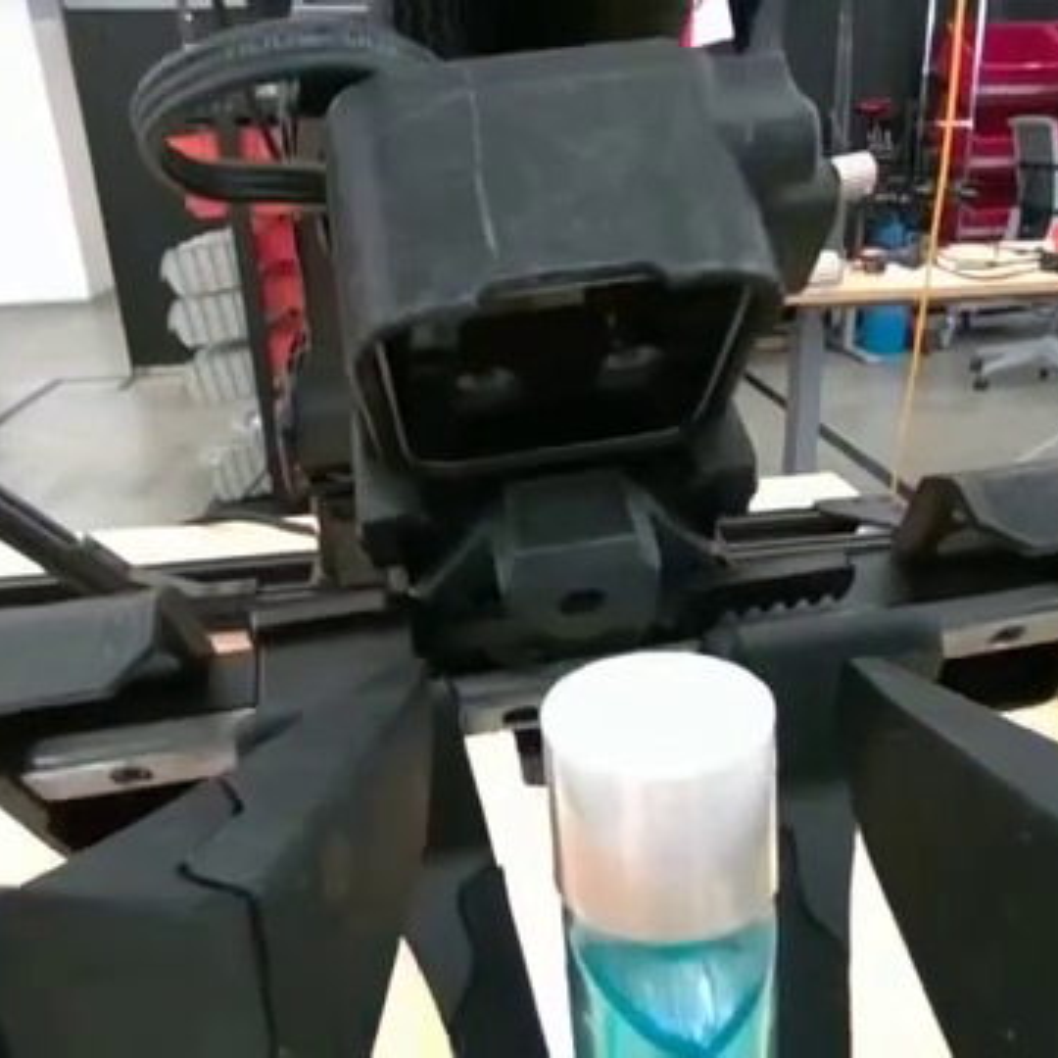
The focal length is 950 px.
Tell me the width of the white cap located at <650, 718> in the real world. 2.1 centimetres
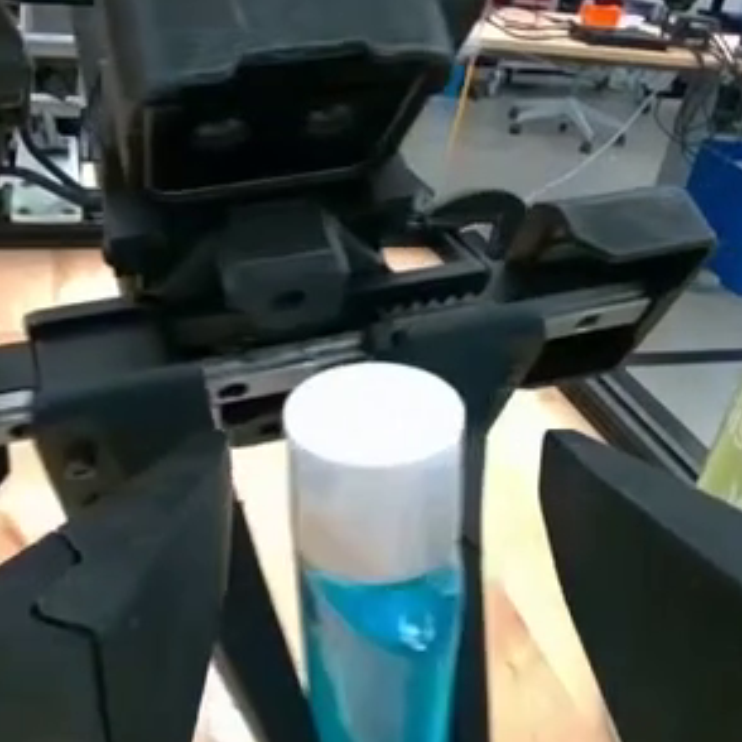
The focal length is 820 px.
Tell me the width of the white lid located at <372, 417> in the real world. 2.1 centimetres
